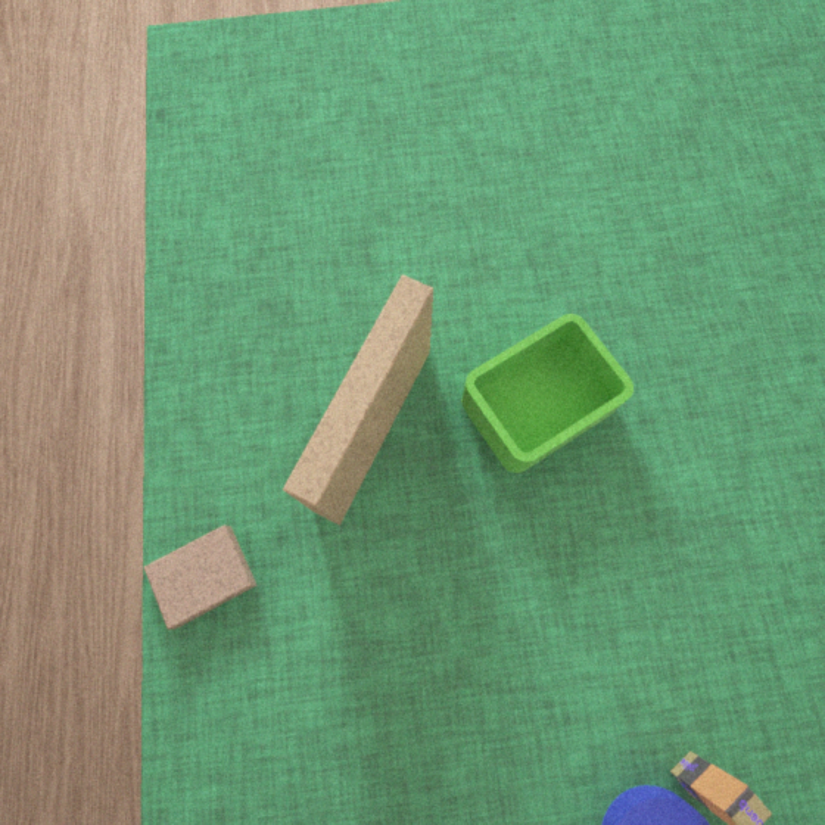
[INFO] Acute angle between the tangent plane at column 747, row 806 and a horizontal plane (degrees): 0
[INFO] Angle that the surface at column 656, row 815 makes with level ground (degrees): 0
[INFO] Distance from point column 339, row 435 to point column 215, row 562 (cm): 12
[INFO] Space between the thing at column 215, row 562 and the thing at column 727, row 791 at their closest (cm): 26
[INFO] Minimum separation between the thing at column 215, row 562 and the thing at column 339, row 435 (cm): 5
